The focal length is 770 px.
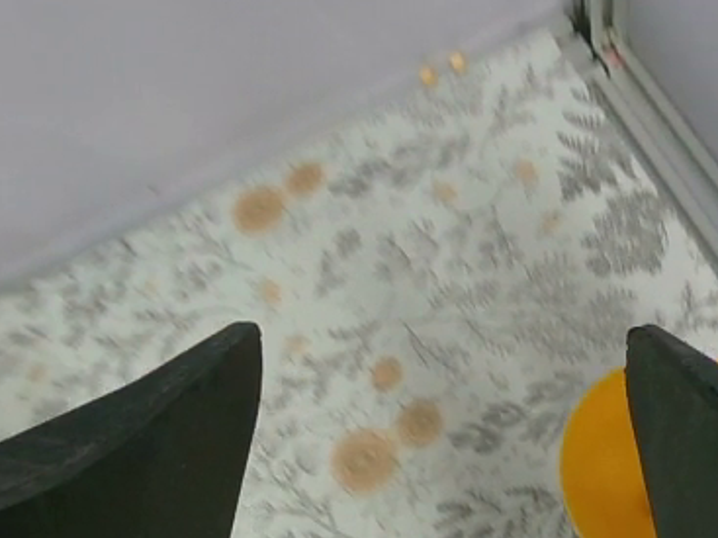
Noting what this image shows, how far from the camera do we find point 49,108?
499 millimetres

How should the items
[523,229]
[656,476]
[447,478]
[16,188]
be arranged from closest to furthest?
1. [656,476]
2. [447,478]
3. [523,229]
4. [16,188]

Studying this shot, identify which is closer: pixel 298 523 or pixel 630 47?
pixel 298 523

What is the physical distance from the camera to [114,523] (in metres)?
0.091

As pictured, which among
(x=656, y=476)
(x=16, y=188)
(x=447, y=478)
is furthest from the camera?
(x=16, y=188)

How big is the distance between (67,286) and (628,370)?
518 millimetres

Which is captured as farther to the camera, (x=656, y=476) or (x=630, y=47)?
(x=630, y=47)

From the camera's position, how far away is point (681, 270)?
459mm

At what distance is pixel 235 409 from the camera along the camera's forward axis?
13.9cm

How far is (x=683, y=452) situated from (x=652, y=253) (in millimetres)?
386

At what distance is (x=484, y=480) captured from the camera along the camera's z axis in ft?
1.459

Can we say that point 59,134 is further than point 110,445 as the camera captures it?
Yes

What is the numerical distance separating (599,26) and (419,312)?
0.267m

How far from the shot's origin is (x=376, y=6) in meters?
0.519

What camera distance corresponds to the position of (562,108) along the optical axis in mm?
532

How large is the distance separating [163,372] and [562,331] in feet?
1.246

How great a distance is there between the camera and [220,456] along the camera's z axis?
0.130 metres

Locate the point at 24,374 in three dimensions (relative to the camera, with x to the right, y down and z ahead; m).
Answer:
(-0.234, 0.074, 0.569)

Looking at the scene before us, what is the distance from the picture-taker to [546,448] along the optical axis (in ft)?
1.447

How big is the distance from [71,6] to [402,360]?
11.15 inches

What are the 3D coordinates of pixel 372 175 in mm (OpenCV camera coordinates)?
(11, -68, 555)

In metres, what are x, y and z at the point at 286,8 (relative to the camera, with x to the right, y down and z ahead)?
(-0.046, -0.167, 0.495)

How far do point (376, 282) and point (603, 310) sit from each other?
150 mm
